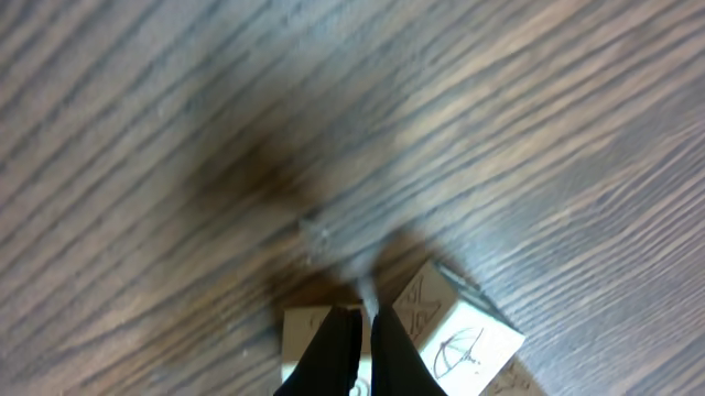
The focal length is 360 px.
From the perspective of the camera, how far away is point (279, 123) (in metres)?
0.115

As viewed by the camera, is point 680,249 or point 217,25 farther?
point 680,249

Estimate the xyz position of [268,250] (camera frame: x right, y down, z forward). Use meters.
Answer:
(-0.030, 0.018, 0.127)

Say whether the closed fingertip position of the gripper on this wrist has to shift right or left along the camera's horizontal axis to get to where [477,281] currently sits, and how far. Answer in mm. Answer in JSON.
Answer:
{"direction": "right", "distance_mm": 50}

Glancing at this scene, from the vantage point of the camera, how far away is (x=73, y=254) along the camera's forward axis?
119 millimetres

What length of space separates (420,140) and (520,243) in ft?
0.193

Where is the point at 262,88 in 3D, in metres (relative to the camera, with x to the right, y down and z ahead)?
(-0.028, -0.035, 0.112)

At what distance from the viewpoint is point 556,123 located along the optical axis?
0.127 m

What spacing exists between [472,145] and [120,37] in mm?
115

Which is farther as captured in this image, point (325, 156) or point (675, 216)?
point (675, 216)

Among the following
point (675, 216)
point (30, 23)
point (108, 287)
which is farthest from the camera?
point (675, 216)

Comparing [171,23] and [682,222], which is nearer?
[171,23]

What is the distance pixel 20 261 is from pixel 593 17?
20.7cm

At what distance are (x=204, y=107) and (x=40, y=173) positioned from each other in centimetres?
5.5

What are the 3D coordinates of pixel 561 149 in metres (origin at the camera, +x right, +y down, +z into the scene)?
(0.076, -0.018, 0.130)

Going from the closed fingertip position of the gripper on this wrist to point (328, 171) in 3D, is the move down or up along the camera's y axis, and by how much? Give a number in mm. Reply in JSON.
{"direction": "up", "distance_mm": 43}

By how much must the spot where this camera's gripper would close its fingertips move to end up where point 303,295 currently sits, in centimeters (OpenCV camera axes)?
(-1.8, 0.2, 3.8)

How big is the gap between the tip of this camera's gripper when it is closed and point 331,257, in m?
0.038

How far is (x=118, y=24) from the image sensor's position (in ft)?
0.335

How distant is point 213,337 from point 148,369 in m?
0.028

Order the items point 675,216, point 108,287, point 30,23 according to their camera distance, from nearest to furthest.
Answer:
point 30,23 → point 108,287 → point 675,216

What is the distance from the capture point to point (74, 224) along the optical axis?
11.6cm

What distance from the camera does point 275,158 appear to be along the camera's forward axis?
118 mm

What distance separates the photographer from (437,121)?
0.398 ft

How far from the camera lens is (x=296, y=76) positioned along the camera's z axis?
112 millimetres

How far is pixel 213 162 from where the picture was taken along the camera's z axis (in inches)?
4.56

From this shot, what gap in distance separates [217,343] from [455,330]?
0.087m
